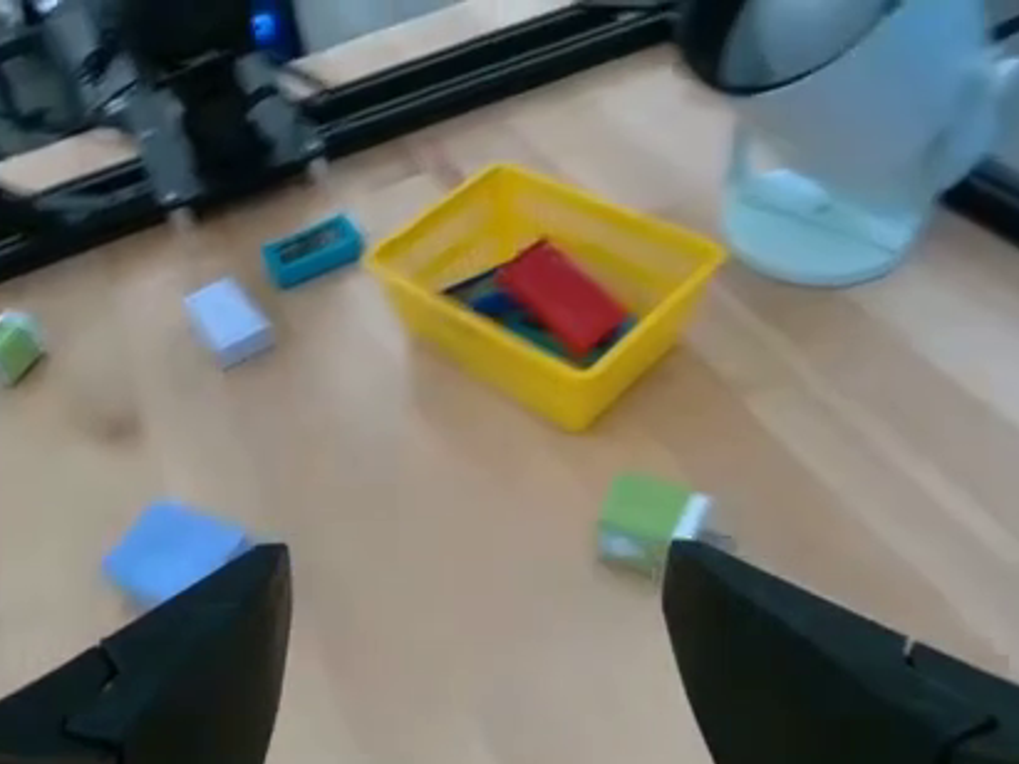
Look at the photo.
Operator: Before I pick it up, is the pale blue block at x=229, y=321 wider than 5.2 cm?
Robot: No
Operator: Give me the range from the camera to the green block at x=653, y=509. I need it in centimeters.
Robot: 33.0 cm
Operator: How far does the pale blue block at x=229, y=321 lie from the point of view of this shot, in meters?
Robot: 0.479 m
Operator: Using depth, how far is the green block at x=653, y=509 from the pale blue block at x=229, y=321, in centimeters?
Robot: 27.5 cm
